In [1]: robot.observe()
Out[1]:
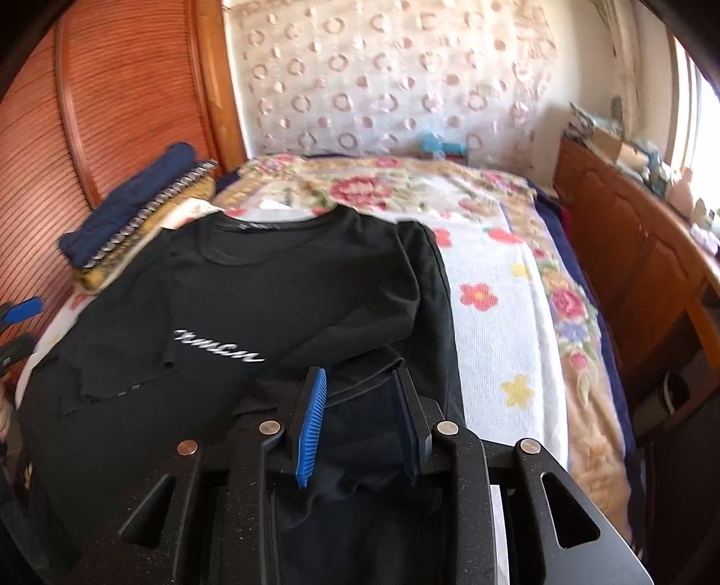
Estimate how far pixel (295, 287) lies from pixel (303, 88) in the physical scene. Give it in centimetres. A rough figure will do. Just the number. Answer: 201
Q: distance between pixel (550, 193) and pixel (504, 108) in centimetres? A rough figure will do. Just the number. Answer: 65
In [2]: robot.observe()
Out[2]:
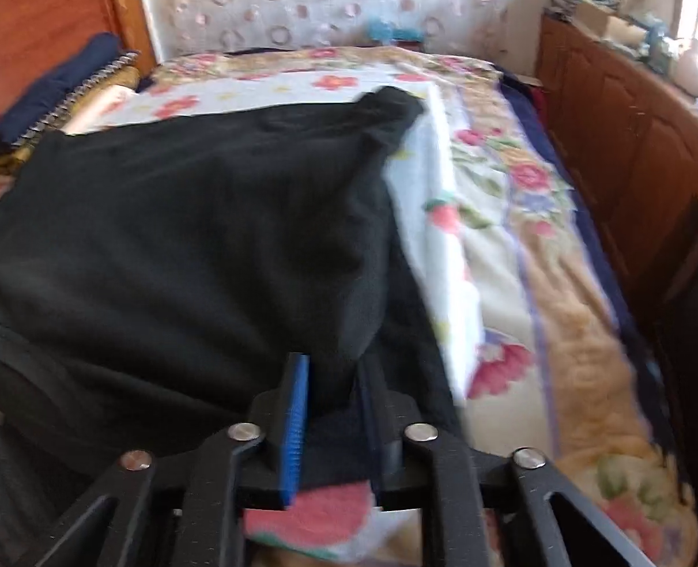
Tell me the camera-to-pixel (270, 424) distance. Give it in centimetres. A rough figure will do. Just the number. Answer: 8
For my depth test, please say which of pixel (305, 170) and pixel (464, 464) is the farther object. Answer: pixel (305, 170)
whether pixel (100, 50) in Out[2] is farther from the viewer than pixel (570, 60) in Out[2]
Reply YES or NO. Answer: NO
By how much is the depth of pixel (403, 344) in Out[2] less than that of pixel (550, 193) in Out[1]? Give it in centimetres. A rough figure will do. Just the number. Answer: 132
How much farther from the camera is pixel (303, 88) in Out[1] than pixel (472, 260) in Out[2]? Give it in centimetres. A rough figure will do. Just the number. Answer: 100
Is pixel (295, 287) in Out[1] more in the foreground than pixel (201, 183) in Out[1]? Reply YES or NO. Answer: YES
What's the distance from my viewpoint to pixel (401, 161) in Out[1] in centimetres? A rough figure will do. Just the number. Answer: 121
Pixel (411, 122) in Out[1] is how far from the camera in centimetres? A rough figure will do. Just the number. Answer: 156
